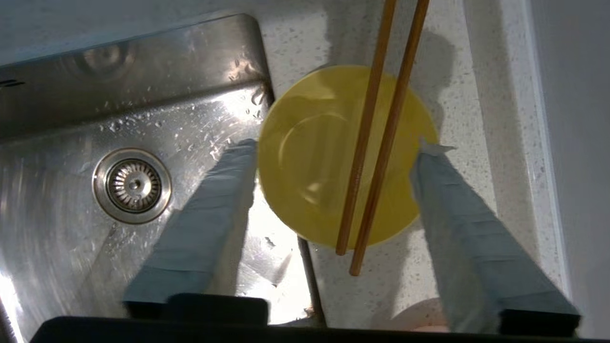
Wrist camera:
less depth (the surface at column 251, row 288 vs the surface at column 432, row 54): The surface at column 432, row 54.
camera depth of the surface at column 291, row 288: 48.3 centimetres.
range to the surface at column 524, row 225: 24.0 centimetres.
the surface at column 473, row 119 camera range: 25.8 centimetres.
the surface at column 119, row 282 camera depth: 48.7 centimetres.
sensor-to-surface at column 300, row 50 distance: 25.9 centimetres.
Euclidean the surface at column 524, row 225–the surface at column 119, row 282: 54.8 centimetres.
